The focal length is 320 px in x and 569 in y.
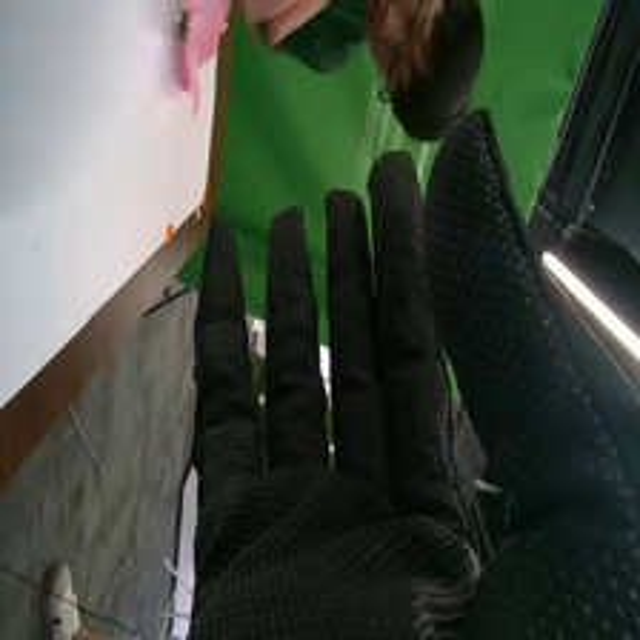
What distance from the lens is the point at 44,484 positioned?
1138 mm

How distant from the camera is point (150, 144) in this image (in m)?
0.28

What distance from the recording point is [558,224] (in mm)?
2078

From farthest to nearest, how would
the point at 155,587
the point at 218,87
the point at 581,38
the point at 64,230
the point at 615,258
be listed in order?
the point at 155,587 → the point at 615,258 → the point at 581,38 → the point at 218,87 → the point at 64,230

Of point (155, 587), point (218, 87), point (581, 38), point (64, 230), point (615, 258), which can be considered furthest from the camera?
point (155, 587)

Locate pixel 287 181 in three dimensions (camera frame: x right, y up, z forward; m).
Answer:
(-0.150, 0.321, 1.351)

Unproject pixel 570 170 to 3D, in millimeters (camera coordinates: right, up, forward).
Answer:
(1578, 532, 2043)

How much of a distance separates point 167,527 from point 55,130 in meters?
2.53

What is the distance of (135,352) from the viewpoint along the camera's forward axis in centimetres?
169.2

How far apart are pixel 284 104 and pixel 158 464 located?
1.60 meters

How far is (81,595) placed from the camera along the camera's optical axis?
1.42 meters

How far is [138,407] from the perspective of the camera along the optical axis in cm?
176.7

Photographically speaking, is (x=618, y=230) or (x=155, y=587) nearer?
(x=618, y=230)

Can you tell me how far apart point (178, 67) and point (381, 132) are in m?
1.08

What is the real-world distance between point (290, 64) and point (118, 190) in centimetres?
110.4

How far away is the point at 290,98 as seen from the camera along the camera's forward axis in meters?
1.26

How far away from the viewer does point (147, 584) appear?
2067 mm

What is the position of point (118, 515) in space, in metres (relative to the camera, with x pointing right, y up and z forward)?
(-1.060, -0.577, 1.659)

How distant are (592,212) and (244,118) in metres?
2.03

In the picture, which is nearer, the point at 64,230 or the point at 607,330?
the point at 64,230

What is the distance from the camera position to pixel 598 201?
6.188 feet

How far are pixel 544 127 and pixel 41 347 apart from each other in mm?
1497
